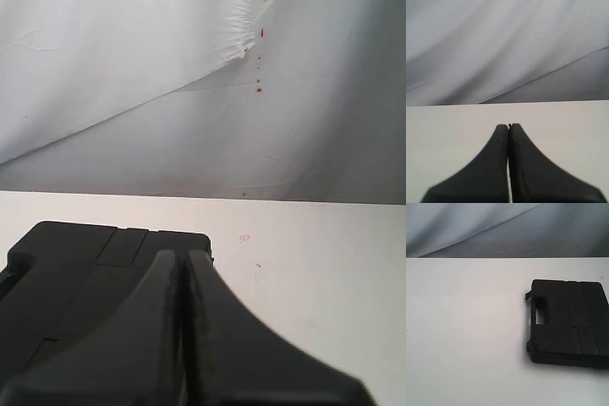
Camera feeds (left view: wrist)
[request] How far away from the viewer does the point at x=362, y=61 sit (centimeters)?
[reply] That's 86cm.
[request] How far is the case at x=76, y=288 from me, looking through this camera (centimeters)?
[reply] The depth is 39cm.
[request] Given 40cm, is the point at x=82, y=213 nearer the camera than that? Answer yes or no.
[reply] No.
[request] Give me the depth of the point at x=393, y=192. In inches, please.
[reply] The point at x=393, y=192 sits about 39in away.
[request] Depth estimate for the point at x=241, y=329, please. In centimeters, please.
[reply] The depth is 8cm.
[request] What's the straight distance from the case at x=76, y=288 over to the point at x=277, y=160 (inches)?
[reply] The distance is about 26in.
